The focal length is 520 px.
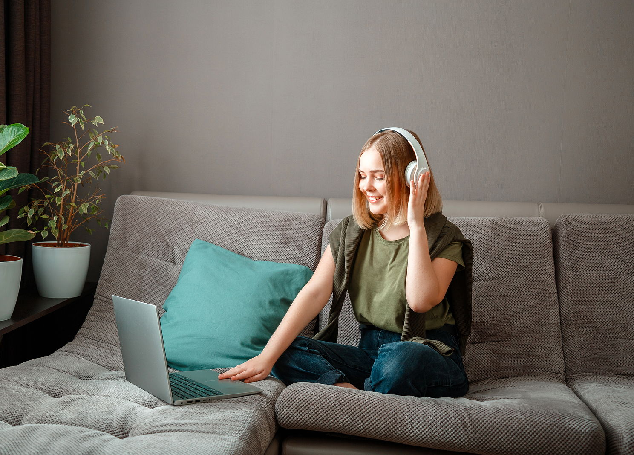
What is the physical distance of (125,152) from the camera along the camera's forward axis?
2.30 meters

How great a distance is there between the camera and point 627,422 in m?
1.16

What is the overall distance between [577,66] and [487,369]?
51.2 inches

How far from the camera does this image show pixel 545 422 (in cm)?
112

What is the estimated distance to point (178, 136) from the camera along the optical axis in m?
2.29

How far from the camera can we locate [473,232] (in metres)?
1.78

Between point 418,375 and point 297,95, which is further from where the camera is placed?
point 297,95

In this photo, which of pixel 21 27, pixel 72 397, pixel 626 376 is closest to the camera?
pixel 72 397

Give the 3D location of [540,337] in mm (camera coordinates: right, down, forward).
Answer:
(727, 359, 1679)

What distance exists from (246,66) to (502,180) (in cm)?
119

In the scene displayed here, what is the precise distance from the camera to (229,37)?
7.32 ft

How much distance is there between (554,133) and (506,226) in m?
0.58

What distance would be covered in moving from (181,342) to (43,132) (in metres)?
1.27

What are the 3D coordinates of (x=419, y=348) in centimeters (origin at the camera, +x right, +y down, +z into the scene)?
(25, 30, 127)

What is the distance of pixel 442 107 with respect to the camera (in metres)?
2.14

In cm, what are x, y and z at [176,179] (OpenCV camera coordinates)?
(-63, -21, 230)

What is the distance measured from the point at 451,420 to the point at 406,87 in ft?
4.71

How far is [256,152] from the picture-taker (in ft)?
7.39

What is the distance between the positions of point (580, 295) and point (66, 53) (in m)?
2.31

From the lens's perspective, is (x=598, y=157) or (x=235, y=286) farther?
(x=598, y=157)

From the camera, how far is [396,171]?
1.47 m

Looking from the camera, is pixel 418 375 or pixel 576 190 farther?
pixel 576 190

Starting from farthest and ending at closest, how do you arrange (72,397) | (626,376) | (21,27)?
(21,27), (626,376), (72,397)
